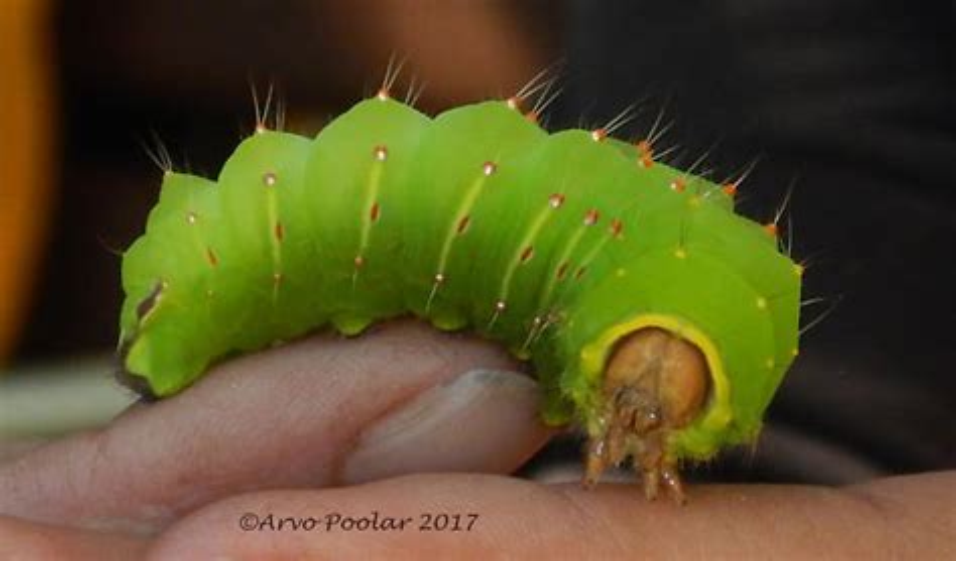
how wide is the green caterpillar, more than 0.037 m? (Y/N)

N.

